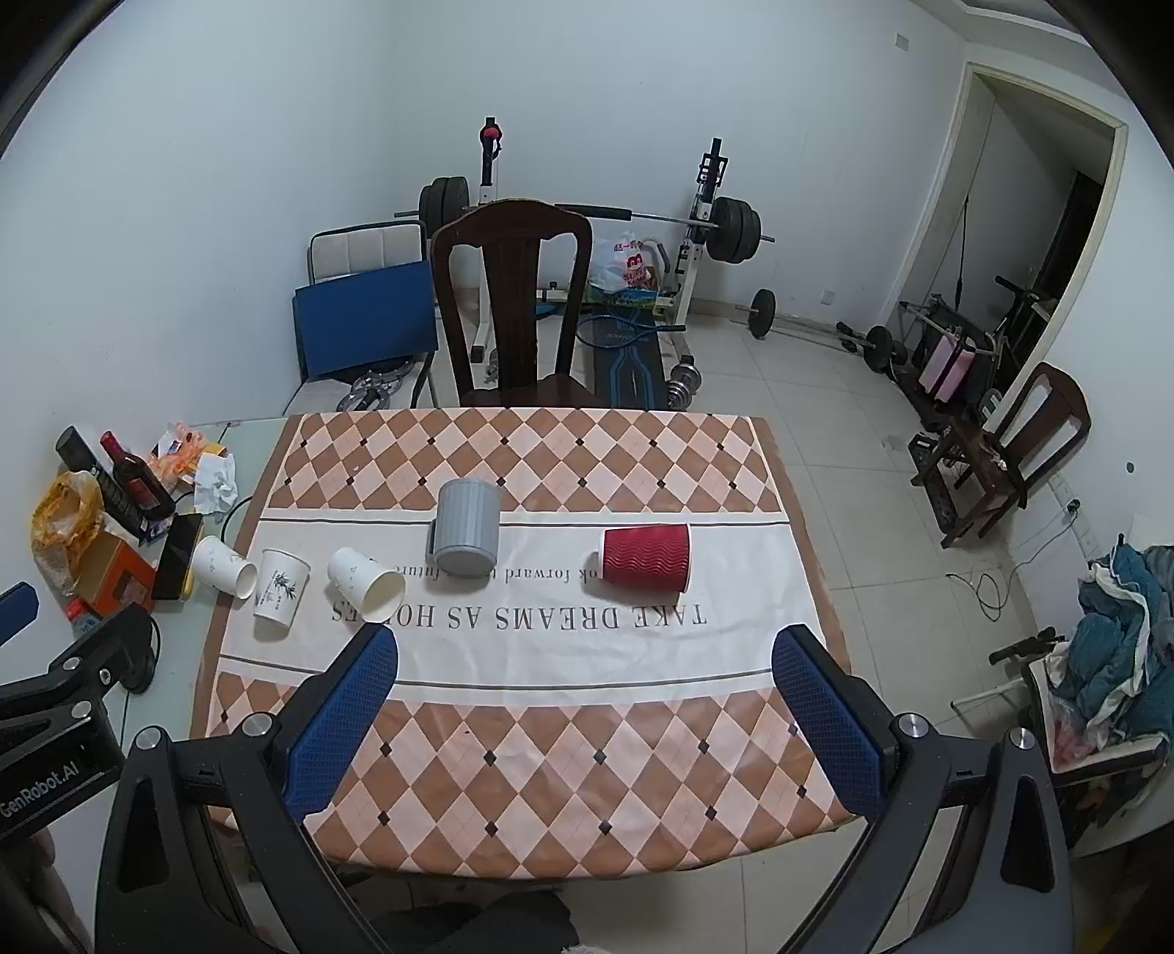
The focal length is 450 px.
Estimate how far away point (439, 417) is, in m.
0.731
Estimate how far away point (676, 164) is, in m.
1.761
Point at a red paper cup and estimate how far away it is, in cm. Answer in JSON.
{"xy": [646, 557], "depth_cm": 52.5}
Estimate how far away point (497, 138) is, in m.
1.428
